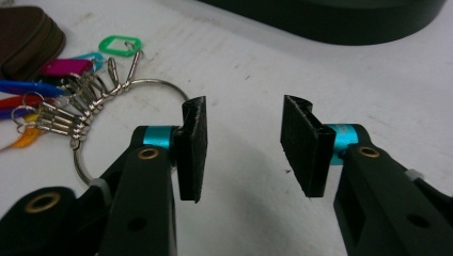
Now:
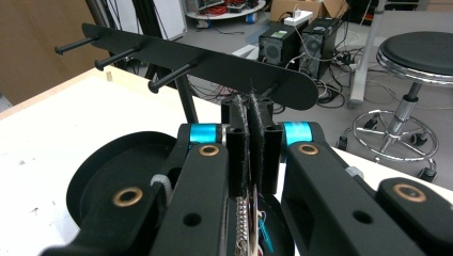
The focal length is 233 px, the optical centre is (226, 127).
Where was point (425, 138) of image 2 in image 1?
out of view
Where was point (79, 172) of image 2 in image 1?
out of view
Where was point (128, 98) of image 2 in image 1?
out of view
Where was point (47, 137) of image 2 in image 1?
out of view
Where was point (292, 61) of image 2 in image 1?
out of view
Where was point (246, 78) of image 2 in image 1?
moved
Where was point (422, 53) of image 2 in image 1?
out of view
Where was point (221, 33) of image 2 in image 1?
out of view
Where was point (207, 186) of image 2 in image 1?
on the gripper
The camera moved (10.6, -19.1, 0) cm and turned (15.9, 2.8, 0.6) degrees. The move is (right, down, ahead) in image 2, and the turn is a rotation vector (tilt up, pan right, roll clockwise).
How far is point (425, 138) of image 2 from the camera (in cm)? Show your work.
In image 1: out of view, so can't triangulate
Estimated depth ≈ 112.3 cm
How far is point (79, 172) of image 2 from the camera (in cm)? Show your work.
In image 1: out of view, so can't triangulate
Estimated depth ≈ 31.2 cm
